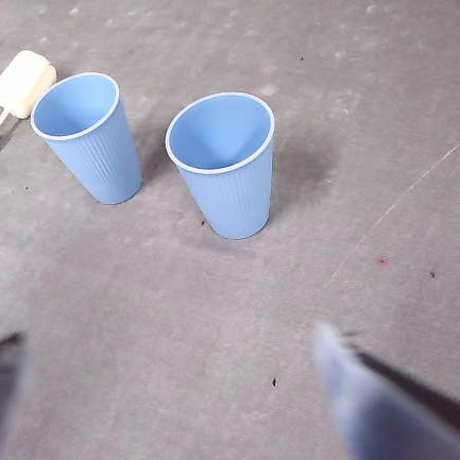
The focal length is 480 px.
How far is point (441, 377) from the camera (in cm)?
33.1
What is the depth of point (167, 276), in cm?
43.2
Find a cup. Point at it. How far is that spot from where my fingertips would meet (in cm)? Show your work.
Where the fingertips would meet: pixel (176, 345), depth ~ 13.4 cm
Cup: pixel (78, 116), depth ~ 46.6 cm
Ahead = object depth - fingertip depth = 46.6 - 13.4 = 33.2 cm
Right of the fingertips ~ -9.6 cm
Down from the fingertips ~ -15.9 cm
Total distance = sqrt(ahead**2 + right**2 + down**2) = sqrt(33.2**2 + (-9.6)**2 + (-15.9)**2) = 38.0 cm
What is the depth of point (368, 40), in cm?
52.2
